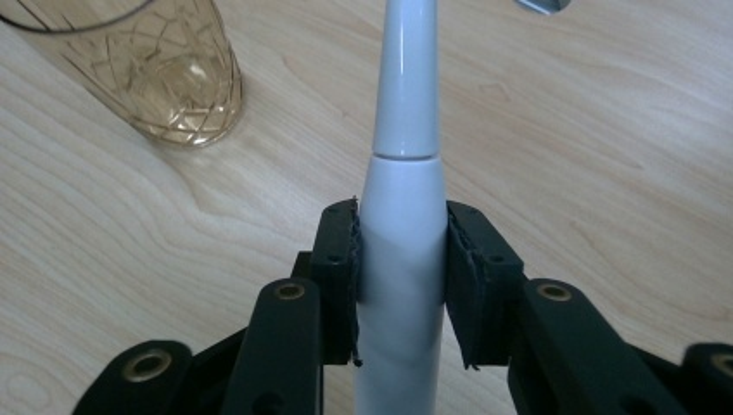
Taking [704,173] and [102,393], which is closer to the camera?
[102,393]

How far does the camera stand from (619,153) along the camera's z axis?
0.777 feet

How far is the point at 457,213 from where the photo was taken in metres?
0.095

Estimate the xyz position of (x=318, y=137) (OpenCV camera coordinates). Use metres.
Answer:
(-0.029, -0.043, 0.232)

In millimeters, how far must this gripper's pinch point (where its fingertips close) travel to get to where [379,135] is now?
35

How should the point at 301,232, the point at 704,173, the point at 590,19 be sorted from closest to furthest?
the point at 301,232
the point at 704,173
the point at 590,19

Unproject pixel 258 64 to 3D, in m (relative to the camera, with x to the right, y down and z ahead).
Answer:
(-0.071, -0.093, 0.246)

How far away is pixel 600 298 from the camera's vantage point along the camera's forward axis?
0.210 metres

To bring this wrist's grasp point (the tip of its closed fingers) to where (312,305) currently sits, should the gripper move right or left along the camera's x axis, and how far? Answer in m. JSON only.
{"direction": "left", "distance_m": 0.018}

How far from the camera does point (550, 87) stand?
0.817 ft

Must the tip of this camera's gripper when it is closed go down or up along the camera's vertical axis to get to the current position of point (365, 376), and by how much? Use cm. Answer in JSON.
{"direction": "down", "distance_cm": 3.9}

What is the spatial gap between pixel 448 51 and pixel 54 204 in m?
0.261

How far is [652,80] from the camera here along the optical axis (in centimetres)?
25.4

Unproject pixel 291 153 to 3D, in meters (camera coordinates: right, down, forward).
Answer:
(-0.045, -0.033, 0.229)

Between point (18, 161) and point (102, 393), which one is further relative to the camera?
point (18, 161)

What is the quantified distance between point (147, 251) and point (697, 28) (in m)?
0.395

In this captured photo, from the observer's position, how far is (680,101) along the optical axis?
9.84 inches

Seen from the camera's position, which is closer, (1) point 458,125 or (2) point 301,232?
(2) point 301,232

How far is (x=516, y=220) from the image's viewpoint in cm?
22.1

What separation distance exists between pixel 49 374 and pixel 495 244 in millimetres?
230

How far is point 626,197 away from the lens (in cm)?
22.8

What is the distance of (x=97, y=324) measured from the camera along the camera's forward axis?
0.645 ft

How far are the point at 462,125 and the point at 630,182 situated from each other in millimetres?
109

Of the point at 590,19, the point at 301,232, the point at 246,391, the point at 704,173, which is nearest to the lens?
the point at 246,391

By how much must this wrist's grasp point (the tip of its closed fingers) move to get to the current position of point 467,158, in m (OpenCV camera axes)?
(0.054, -0.037, 0.120)
